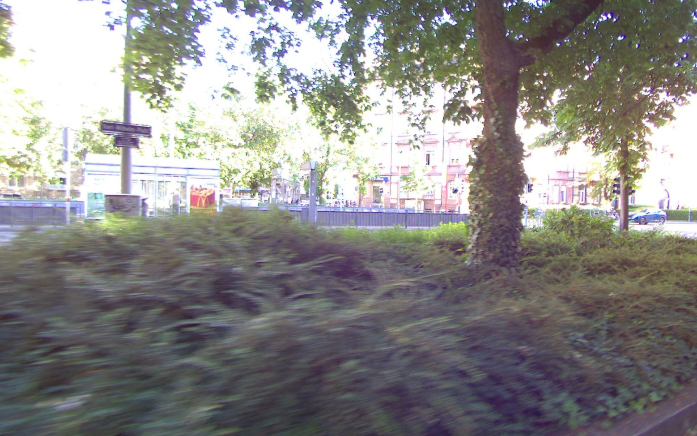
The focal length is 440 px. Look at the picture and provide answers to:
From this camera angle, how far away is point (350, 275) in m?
4.66

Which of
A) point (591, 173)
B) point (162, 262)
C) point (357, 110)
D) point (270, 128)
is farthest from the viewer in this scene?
point (591, 173)

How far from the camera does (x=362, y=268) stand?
4.97 m

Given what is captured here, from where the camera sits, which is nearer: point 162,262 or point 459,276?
point 162,262

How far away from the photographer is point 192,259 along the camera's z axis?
3078 mm

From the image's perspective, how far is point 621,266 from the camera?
653 cm

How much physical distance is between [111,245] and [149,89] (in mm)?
4913

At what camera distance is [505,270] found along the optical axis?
5.18 metres

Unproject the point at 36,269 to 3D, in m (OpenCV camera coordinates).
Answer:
(-2.07, 0.33, 2.98)

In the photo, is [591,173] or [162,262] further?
[591,173]

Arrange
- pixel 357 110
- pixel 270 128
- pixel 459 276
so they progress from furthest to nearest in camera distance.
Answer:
pixel 270 128 → pixel 357 110 → pixel 459 276

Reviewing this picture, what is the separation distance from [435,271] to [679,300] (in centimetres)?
264

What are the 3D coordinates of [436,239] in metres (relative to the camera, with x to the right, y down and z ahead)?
(1.68, 0.39, 8.40)

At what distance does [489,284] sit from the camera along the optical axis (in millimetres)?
4876

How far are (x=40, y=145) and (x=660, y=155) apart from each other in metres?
70.4

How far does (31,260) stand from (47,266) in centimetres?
12

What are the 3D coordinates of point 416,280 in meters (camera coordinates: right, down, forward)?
(0.83, 0.73, 5.33)

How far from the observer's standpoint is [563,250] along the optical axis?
23.5ft

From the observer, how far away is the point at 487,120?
5.94 metres

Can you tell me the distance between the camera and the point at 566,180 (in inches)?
2099

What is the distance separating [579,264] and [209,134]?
34.9m

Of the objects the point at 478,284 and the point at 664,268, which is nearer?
the point at 478,284

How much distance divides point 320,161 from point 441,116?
105 feet
